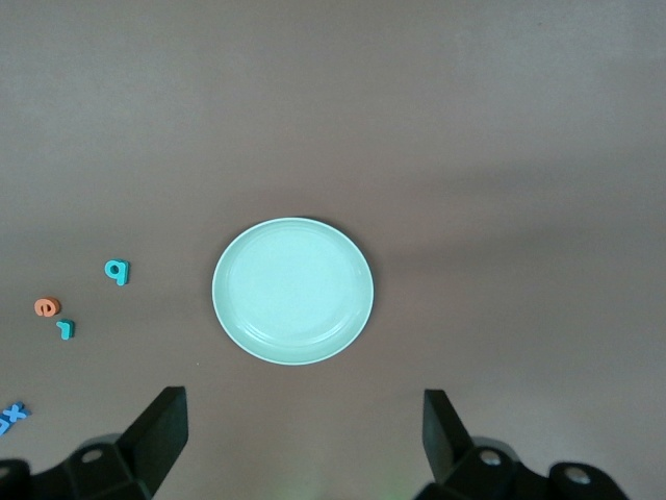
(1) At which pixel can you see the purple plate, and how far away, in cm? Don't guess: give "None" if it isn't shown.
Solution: None
(2) distance pixel (518, 418) and pixel (347, 467)
Answer in cm. A rough figure will do.
Solution: 27
(3) Depth estimate for pixel (31, 351), please. Answer in cm. A rough figure will do.
Solution: 54
(4) Find the mint-green plate. Give the pixel, then the depth in cm. Don't guess: give "None" if it isn't shown.
Solution: (291, 291), 52 centimeters
